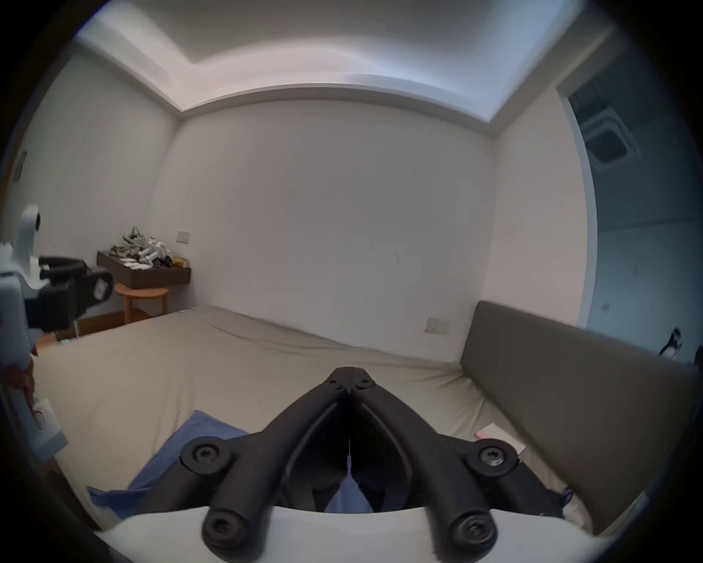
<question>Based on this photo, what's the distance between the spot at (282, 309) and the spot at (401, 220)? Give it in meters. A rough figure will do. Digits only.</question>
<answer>1.0</answer>
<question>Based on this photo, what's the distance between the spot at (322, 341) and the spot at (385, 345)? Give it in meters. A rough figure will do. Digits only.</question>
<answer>0.4</answer>
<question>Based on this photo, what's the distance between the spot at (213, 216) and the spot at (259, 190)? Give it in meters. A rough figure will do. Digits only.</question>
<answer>0.5</answer>
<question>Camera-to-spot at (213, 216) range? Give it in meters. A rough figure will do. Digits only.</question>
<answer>1.4</answer>
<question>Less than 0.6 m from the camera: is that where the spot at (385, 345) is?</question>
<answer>No.</answer>
